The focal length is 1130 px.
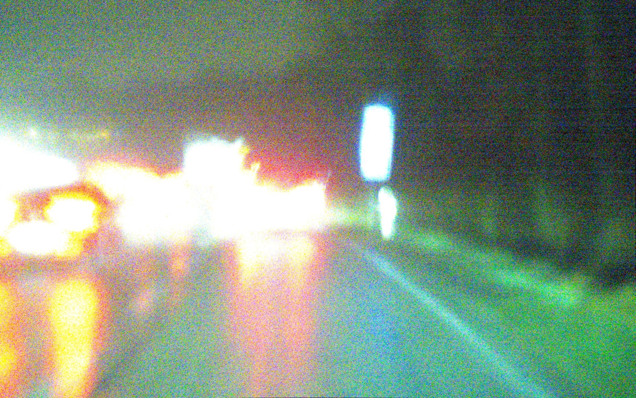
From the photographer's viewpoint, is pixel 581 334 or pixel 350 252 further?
pixel 350 252

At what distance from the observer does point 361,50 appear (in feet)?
108

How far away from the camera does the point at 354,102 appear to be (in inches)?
1300

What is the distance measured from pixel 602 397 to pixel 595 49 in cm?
2092

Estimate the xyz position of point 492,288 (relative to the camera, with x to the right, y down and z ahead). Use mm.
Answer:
(2278, 1198, 14642)

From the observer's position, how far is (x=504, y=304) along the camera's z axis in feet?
41.7

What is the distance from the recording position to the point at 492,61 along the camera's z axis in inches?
1250

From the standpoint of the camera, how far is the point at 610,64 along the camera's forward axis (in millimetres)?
27540

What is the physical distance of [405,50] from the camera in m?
32.8

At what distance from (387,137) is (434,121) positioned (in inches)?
56.1

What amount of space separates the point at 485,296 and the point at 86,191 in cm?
632

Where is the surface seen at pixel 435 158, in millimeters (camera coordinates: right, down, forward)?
(3450, -1035, 32690)

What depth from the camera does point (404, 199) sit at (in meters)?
29.6

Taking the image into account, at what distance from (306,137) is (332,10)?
3.71 metres

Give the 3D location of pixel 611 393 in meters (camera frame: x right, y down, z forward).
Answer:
(2.03, 1.35, 7.81)

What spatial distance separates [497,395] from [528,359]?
5.29 feet

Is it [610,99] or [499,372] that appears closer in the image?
[499,372]

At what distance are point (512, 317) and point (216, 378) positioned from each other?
455 centimetres

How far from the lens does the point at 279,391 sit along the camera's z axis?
25.4ft

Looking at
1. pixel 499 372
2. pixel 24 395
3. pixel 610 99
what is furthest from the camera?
pixel 610 99

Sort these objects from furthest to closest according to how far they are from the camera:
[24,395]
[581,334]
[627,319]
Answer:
1. [627,319]
2. [581,334]
3. [24,395]

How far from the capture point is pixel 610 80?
2761cm
